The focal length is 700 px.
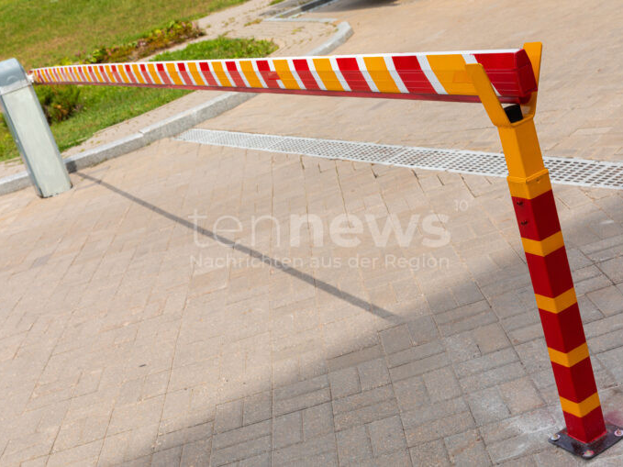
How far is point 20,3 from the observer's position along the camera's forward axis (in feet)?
101

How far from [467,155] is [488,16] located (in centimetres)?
678

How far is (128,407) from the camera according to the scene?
3835mm

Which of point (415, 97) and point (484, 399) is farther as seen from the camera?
point (484, 399)

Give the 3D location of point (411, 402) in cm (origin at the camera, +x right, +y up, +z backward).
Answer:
(46, -78, -319)

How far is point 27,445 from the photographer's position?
12.4ft

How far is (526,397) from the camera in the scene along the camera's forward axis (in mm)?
2981

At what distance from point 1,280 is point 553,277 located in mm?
5318

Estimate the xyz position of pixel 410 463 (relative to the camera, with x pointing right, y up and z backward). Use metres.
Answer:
(0.40, -0.94, -2.82)

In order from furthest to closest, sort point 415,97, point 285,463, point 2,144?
point 2,144 → point 285,463 → point 415,97

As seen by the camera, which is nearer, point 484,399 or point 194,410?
point 484,399

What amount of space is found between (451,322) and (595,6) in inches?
322

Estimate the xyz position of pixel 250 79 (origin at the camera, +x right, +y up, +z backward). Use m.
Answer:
(-0.35, 0.89, -4.02)

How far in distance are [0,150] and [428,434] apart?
34.5 feet

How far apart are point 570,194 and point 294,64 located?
2.31 meters

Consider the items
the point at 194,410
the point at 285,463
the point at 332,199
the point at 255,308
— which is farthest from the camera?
the point at 332,199

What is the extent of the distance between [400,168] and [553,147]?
1281 millimetres

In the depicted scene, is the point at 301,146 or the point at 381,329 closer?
the point at 381,329

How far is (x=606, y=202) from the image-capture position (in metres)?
4.45

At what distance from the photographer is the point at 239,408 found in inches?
139

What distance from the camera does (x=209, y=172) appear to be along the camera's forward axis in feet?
25.1

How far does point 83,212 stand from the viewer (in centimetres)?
760

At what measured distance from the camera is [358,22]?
574 inches
